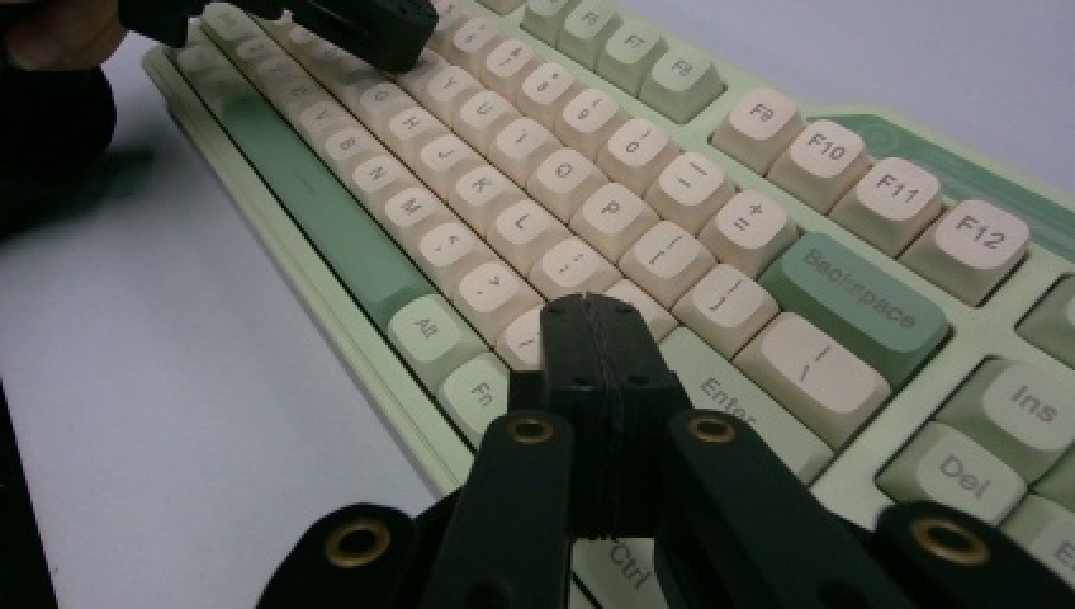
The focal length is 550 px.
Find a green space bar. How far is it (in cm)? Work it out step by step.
Location: (371, 265)
Edges: (297, 224), (342, 187)
Size in the image = √((342 − 297)² + (224 − 187)²) = 58 px
Physical size ≈ 1.7 cm
Distance = focal length × physical size ÷ size in the image = 550 × 1.7 ÷ 58 = 16.1 cm
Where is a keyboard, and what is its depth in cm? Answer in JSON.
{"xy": [837, 260], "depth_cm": 12.3}
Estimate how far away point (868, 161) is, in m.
0.14
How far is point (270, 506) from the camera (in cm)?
14.8
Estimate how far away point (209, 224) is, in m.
0.21
